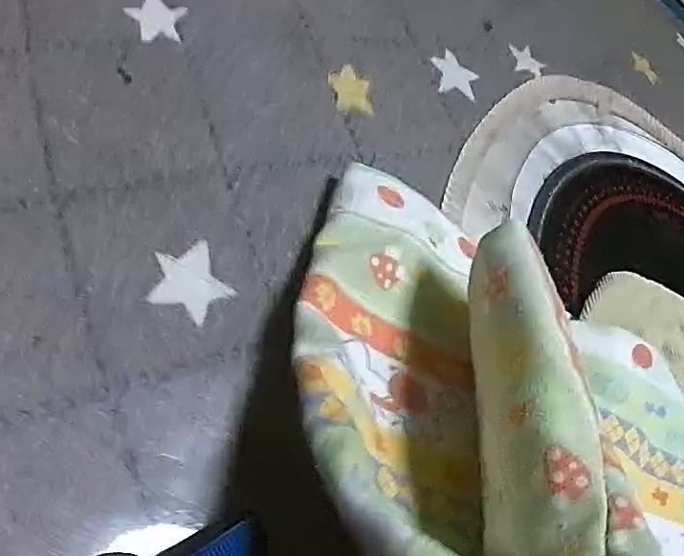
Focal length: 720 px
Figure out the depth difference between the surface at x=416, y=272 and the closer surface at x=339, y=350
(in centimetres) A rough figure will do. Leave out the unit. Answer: 3
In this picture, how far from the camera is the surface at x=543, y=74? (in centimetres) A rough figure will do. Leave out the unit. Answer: 34
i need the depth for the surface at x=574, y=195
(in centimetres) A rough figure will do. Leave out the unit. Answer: 31
